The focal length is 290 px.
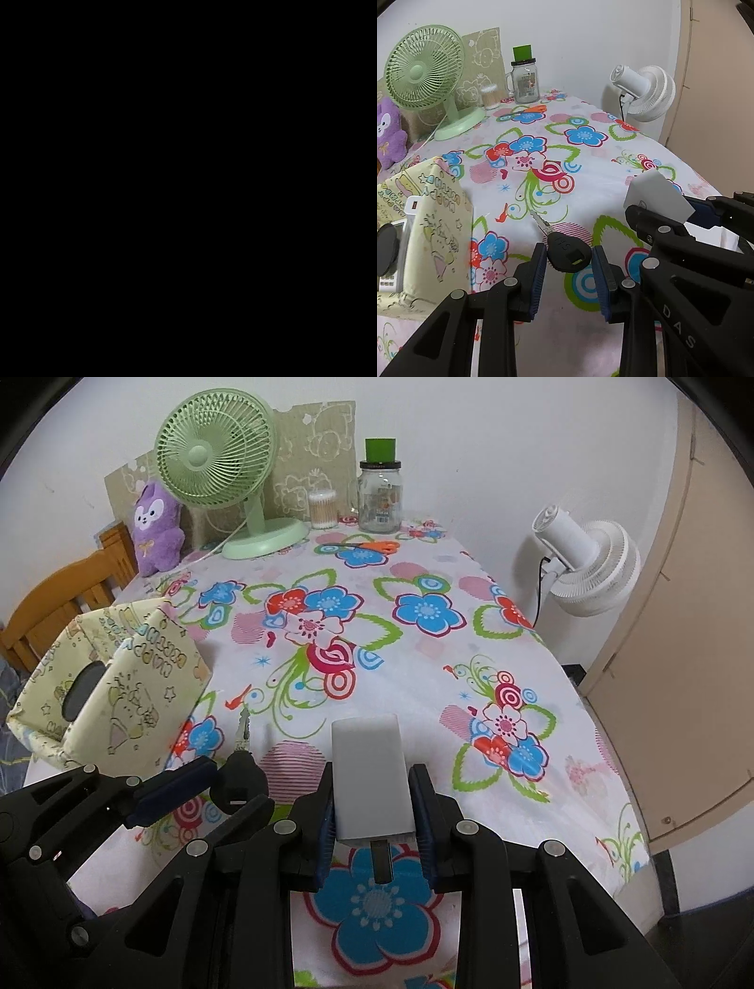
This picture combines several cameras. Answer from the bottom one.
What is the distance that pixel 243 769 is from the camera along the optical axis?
135 millimetres

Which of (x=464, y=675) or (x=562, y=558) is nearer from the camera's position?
(x=464, y=675)

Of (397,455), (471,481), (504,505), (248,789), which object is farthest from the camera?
(504,505)

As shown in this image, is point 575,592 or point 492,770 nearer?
point 492,770

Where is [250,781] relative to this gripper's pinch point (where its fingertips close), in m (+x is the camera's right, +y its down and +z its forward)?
(-0.063, 0.004, 0.002)

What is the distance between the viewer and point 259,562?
0.407m

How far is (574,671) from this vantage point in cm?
114.2

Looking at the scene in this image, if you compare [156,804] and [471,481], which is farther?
[471,481]

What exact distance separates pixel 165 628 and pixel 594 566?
2.453ft

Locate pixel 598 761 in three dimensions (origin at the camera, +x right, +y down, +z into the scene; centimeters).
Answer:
(19.3, 5.4, 19.1)

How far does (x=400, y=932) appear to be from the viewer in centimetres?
12.9

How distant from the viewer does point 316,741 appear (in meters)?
0.211

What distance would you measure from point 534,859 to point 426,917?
0.355ft

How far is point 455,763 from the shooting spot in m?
0.197

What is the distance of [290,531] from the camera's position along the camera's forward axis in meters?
0.445

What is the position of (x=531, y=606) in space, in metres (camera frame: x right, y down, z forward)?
(0.514, -0.302, 0.819)

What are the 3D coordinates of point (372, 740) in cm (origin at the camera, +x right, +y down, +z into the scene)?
(-0.1, 1.4, 10.1)

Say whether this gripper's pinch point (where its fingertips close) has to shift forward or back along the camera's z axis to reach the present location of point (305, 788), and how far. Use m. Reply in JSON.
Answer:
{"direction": "forward", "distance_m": 0.058}

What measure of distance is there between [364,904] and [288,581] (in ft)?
1.219

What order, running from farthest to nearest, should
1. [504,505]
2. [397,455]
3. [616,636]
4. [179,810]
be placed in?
1. [616,636]
2. [504,505]
3. [397,455]
4. [179,810]

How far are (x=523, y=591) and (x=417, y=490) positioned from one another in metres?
0.459

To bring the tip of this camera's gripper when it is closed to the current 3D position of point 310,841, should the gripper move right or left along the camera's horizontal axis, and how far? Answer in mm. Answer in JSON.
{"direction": "left", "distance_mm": 19}

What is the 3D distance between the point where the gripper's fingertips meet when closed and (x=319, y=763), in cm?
8.1

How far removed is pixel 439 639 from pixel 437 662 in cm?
3.3

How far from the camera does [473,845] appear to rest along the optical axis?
0.069 m

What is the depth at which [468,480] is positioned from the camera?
501 millimetres

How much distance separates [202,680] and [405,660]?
0.191 metres
